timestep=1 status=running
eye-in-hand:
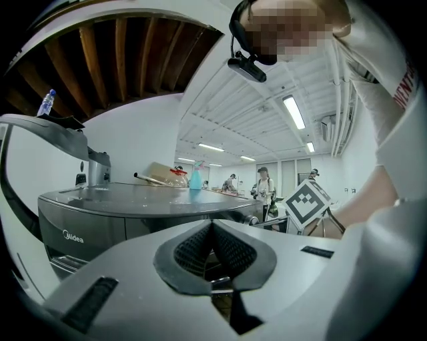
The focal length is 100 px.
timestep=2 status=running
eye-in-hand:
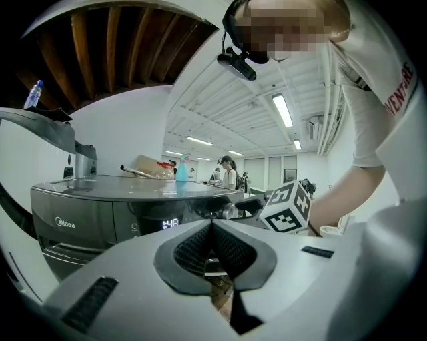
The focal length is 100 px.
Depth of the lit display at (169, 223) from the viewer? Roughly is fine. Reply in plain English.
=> The distance from the camera to the lit display at (169, 223) is 0.2 m.
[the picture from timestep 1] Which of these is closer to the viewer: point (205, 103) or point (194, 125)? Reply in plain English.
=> From the camera's viewpoint, the closer of point (205, 103) and point (194, 125) is point (205, 103).
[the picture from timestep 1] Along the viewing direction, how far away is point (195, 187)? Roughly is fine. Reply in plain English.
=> The range from the camera to point (195, 187) is 0.6 m.
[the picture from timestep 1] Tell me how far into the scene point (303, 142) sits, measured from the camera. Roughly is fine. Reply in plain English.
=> The z-distance from the camera to point (303, 142) is 2.9 m.
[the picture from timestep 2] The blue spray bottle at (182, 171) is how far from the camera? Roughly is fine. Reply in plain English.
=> As far as I can tell, the blue spray bottle at (182, 171) is 0.6 m from the camera.
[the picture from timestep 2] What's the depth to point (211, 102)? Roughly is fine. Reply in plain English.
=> Point (211, 102) is at a depth of 2.1 m.
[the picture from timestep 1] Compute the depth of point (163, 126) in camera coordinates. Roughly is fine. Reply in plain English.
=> As far as I can tell, point (163, 126) is 1.5 m from the camera.
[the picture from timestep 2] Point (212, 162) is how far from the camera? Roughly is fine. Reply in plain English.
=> The depth of point (212, 162) is 5.2 m.
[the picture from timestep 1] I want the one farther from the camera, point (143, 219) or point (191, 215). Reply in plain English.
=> Ranking point (143, 219) and point (191, 215) by depth, the farther comes out as point (191, 215).
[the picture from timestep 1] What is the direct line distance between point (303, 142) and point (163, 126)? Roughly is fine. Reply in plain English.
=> distance from point (303, 142) to point (163, 126) is roughly 4.5 m
